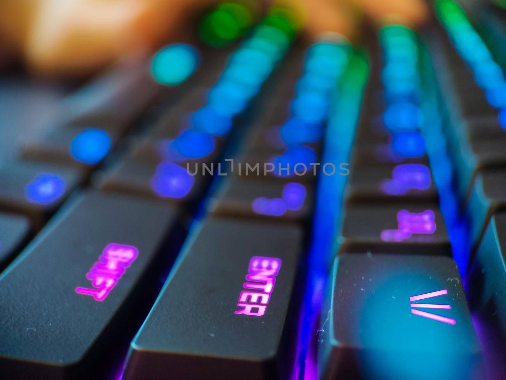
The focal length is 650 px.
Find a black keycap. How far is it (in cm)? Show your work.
Location: (155, 180)
Endpoints: (94, 177), (208, 182)
Size in pixels = √((208 − 94)² + (182 − 177)²) = 114 px
Actual size ≈ 2.0 cm
Depth = focal length × actual size ÷ size in pixels = 650 × 2.0 ÷ 114 = 11.4 cm
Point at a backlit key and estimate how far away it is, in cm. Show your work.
Location: (394, 230)
Endpoints: (343, 228), (446, 231)
Size in pixels = √((446 − 343)² + (231 − 228)²) = 103 px
Actual size ≈ 1.6 cm
Depth = focal length × actual size ÷ size in pixels = 650 × 1.6 ÷ 103 = 10.1 cm
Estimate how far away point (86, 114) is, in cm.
12.9
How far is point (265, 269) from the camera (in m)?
0.09
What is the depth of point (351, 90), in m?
0.15
